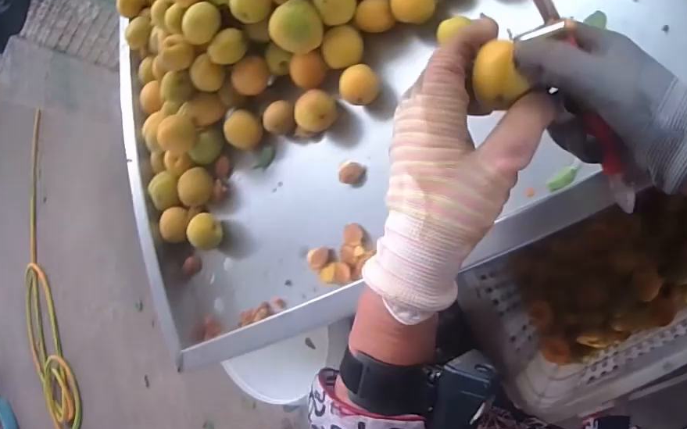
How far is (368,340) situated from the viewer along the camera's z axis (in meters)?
0.28

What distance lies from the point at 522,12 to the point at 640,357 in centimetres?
41.7

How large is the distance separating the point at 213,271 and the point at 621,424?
48.3 centimetres

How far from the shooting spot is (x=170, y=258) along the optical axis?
2.048 feet

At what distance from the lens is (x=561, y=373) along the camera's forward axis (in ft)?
1.91

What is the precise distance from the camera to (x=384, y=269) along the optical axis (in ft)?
0.89

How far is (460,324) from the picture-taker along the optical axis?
1.784ft

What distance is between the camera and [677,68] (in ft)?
1.02

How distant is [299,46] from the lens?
1.479 feet

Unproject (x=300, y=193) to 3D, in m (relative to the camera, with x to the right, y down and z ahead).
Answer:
(-0.046, -0.022, 0.513)

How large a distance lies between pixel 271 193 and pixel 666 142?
411 mm

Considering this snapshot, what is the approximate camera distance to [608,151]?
25.7cm

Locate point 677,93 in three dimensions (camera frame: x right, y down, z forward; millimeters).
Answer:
(172, -62, 199)

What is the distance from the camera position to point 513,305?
612mm

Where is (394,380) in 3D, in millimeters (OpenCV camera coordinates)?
(26, 102, 282)
